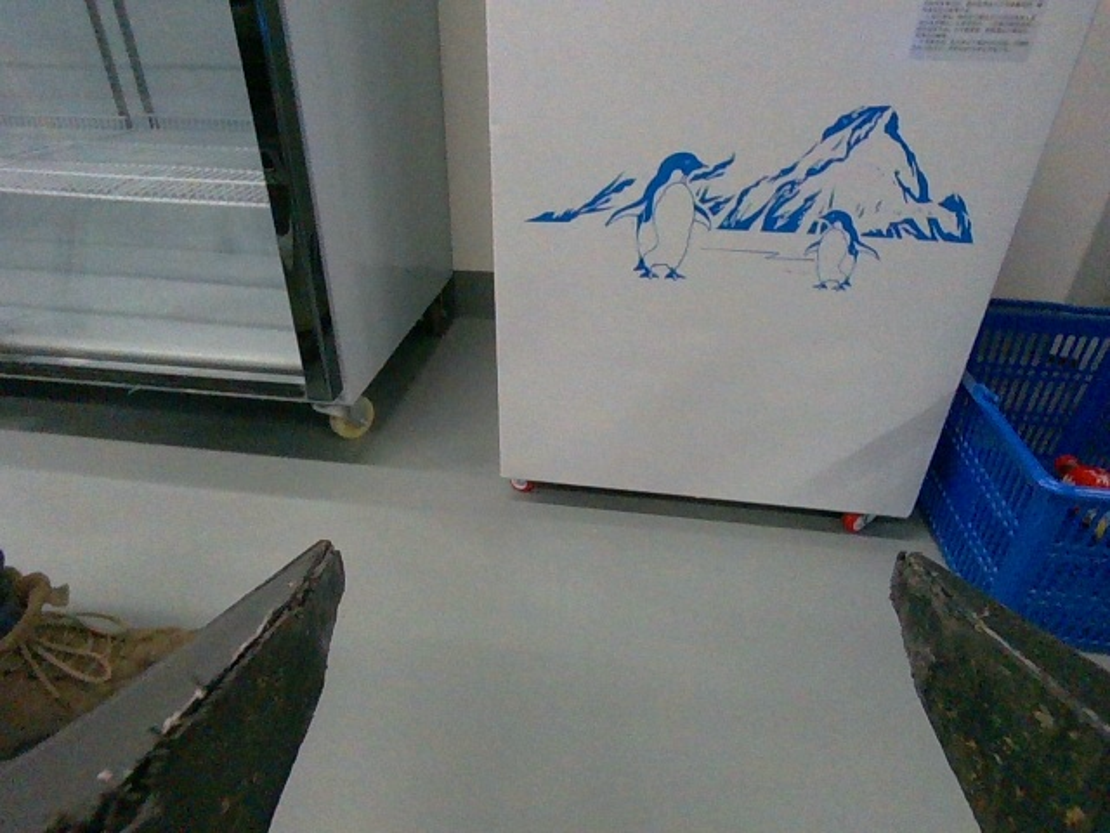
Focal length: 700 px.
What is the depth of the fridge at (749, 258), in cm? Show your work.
Real size ≈ 50.9 cm
Edge pixels: (495, 258), (1003, 258)
Size in the image = 1003 - 495 = 508 px
Depth = focal length · real size / size in the image = 700 · 50.9 / 508 = 70.1 cm
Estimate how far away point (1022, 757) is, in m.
0.075
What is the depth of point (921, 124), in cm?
62.3
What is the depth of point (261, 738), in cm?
7.8
